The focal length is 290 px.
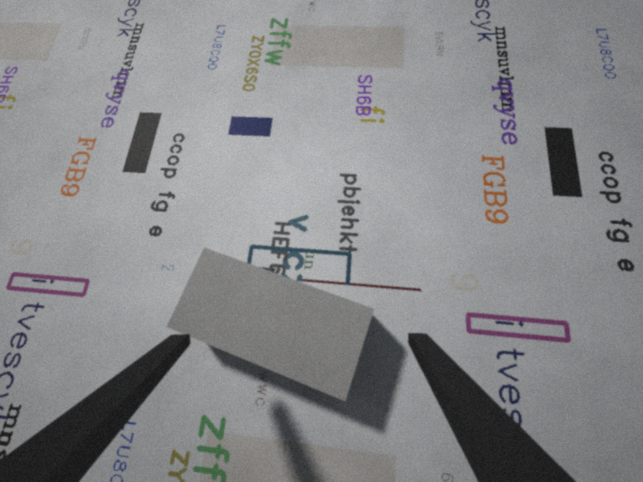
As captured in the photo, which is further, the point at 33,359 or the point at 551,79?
the point at 551,79

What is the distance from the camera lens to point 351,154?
0.17 m

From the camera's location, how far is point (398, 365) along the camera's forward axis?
13.5 centimetres

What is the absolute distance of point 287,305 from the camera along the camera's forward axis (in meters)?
0.12

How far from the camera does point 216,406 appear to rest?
5.34 inches

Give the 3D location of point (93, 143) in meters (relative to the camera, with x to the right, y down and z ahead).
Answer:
(-0.143, -0.061, 0.179)

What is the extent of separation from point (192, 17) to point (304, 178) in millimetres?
151

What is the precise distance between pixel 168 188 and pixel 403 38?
6.90 inches

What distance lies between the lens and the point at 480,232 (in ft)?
0.49

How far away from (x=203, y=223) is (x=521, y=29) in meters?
0.23

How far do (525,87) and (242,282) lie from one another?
0.642ft

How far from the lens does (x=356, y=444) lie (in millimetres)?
128

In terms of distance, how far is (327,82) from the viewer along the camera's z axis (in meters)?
0.18

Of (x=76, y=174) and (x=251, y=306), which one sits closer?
(x=251, y=306)

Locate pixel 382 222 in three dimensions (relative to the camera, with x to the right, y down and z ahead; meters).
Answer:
(0.033, -0.010, 0.154)

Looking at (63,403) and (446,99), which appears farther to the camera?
(446,99)

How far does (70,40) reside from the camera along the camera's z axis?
20.3 cm
